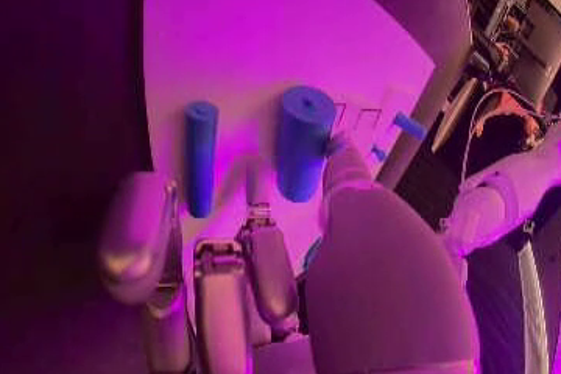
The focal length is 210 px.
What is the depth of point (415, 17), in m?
0.162
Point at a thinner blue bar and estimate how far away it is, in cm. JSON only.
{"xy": [203, 155], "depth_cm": 8.7}
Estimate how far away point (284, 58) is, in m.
0.104
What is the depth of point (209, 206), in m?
0.109
